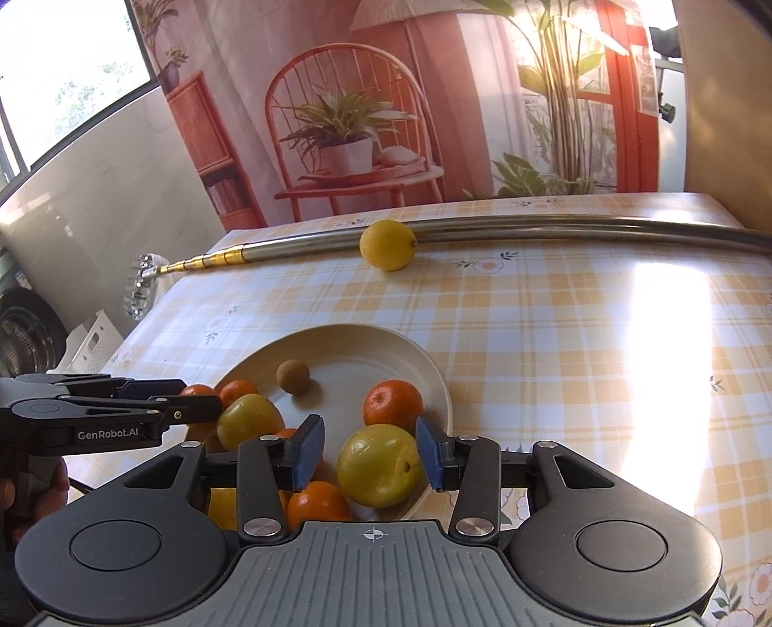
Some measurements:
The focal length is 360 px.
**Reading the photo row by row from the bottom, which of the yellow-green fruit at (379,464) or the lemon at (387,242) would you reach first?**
The yellow-green fruit

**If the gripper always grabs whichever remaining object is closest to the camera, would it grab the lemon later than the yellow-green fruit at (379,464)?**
Yes

